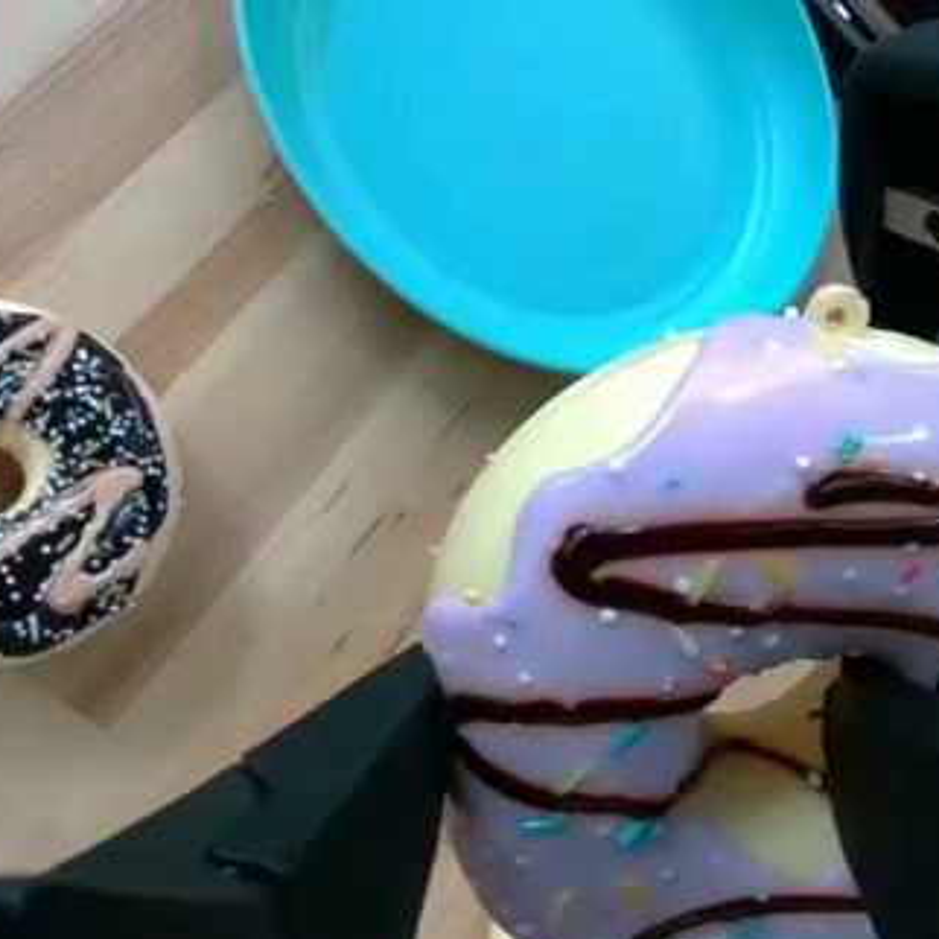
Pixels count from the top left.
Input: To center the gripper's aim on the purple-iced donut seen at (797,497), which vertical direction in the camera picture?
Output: up
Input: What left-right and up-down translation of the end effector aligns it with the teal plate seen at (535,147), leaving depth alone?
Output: 2.2 centimetres to the left; 6.8 centimetres up
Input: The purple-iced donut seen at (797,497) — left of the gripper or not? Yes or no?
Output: no
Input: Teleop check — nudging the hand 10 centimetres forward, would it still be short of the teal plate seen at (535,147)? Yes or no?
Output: yes
